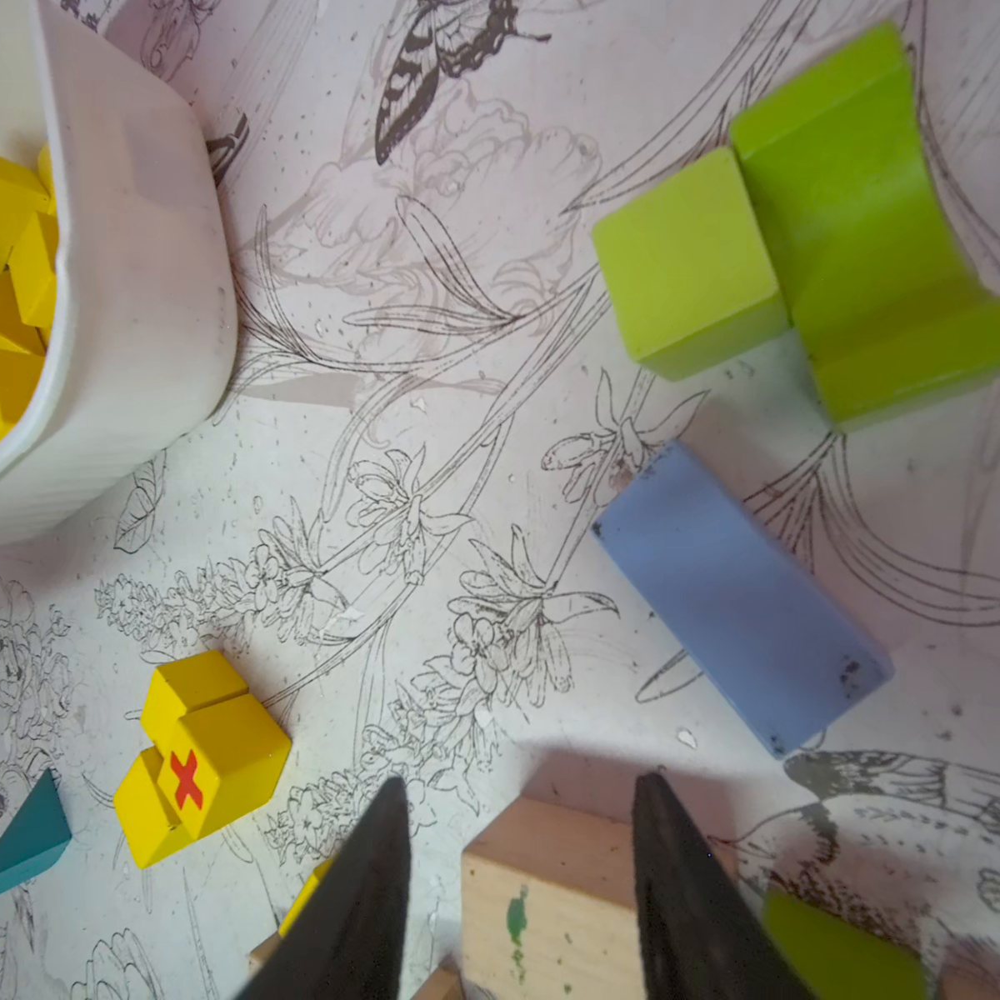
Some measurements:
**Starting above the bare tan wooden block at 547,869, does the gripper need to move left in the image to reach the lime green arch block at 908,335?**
no

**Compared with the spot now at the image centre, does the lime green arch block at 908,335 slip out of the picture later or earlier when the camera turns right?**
later

